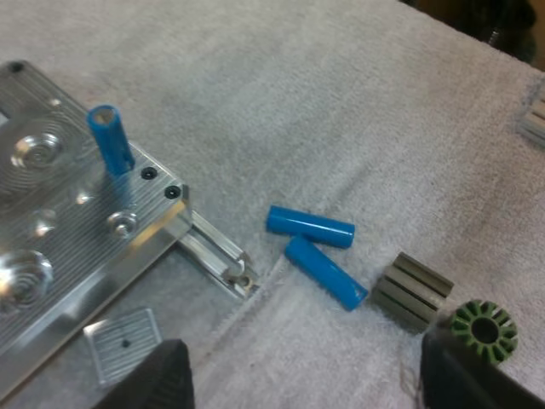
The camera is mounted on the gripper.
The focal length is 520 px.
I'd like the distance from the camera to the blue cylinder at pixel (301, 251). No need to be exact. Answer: 14 in
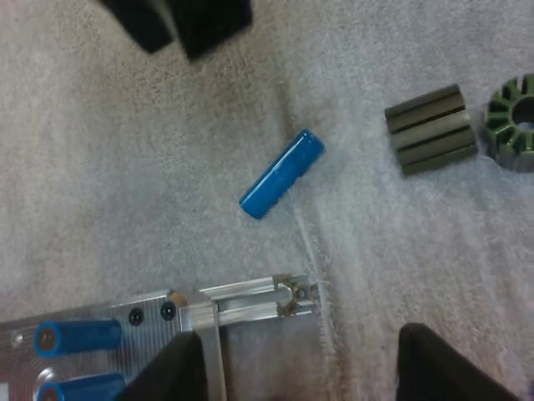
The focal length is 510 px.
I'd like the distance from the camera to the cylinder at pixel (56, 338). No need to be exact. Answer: 10 in
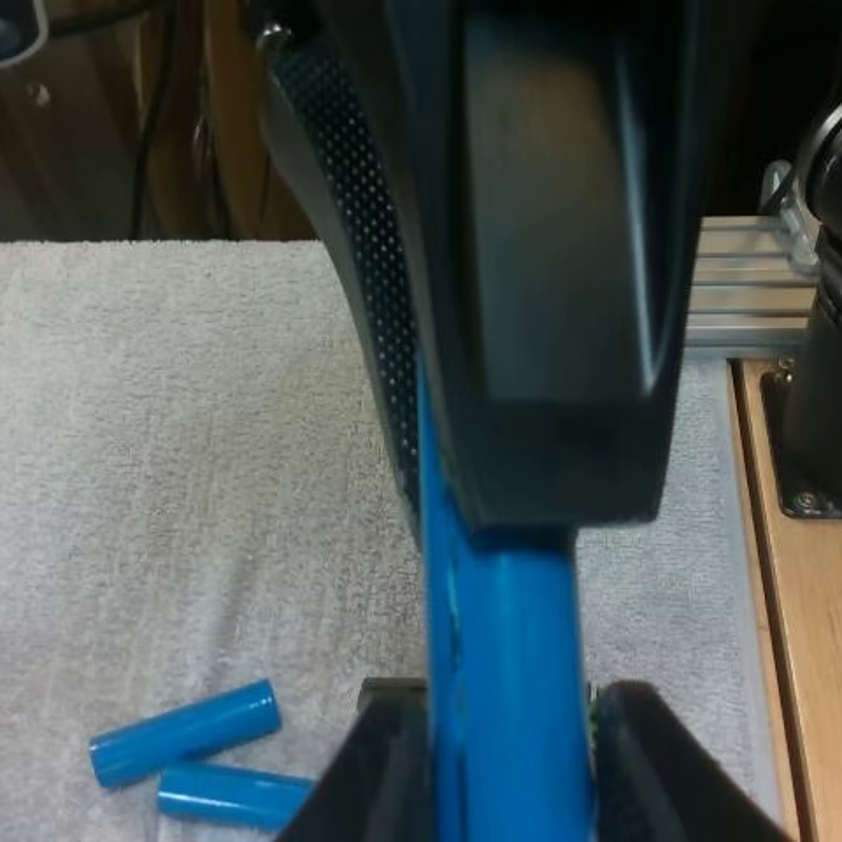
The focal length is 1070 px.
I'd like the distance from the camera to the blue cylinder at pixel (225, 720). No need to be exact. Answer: 15 in
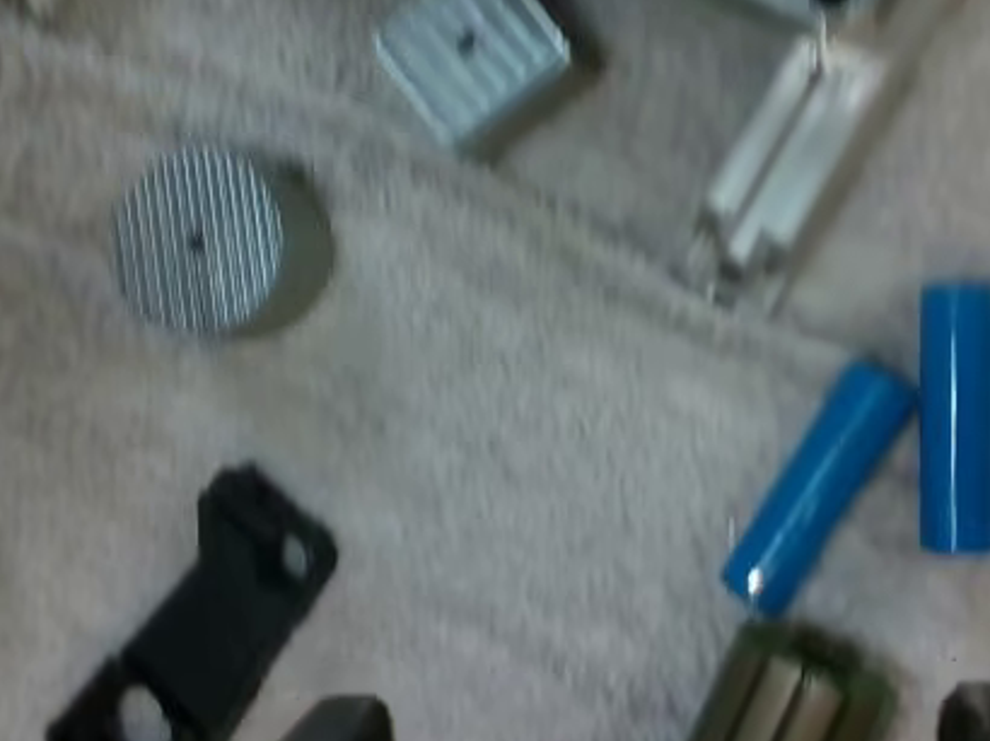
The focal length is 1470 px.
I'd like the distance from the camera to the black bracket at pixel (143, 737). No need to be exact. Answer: 16 in
